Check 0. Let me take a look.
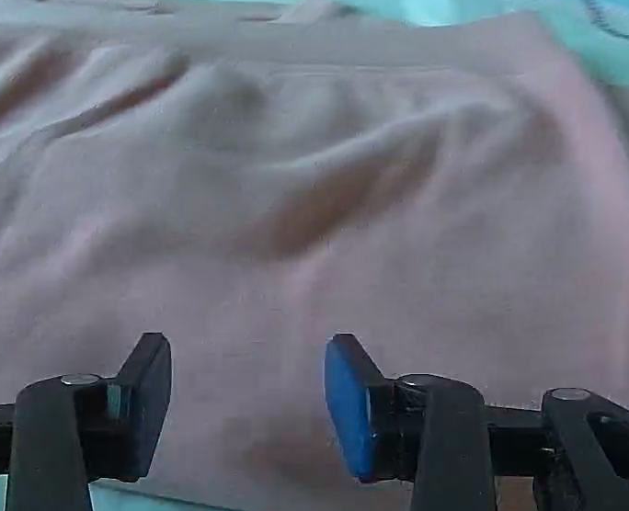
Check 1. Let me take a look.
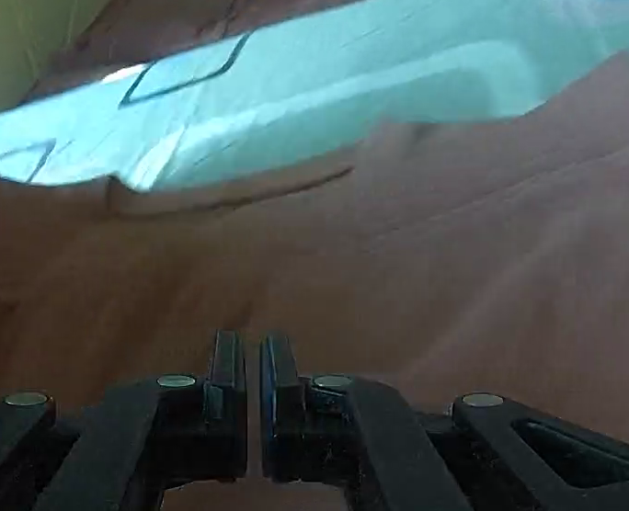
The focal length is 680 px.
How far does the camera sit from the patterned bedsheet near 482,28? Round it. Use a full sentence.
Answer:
Along the camera's viewing axis, the patterned bedsheet near 482,28 is 39 cm out.
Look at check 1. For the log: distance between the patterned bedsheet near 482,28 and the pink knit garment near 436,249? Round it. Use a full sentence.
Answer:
The real-world distance between the patterned bedsheet near 482,28 and the pink knit garment near 436,249 is approximately 20 cm.
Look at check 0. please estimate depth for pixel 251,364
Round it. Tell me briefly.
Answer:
From the lens, pixel 251,364 is about 20 cm away.
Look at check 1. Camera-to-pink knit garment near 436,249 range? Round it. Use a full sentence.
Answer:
Judging by eye, the pink knit garment near 436,249 is 26 cm from the camera.
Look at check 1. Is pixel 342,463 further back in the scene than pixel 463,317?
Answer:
No
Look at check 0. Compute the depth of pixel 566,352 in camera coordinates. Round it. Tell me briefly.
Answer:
In camera coordinates, pixel 566,352 has a depth of 21 cm.
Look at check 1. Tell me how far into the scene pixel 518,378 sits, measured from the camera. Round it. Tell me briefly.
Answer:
The range from the camera to pixel 518,378 is 20 cm.
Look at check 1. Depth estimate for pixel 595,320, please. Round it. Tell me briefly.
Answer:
Measured from the camera, pixel 595,320 is 21 cm away.
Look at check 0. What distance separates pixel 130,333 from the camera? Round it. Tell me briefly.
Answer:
In camera coordinates, pixel 130,333 has a depth of 20 cm.
